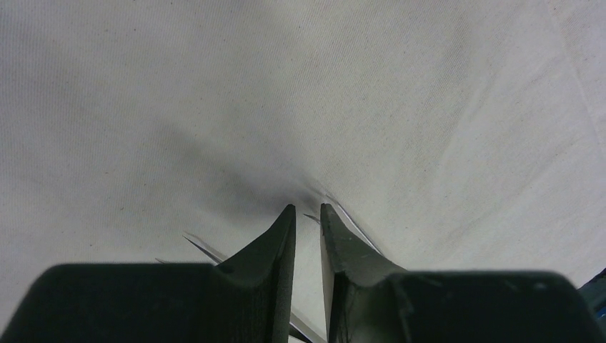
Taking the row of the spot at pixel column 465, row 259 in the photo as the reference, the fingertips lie above it.
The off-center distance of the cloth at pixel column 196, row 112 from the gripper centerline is 1.7 inches left.
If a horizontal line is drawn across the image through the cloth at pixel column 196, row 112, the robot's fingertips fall below it.
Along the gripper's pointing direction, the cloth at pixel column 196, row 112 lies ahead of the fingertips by 0.5 inches.
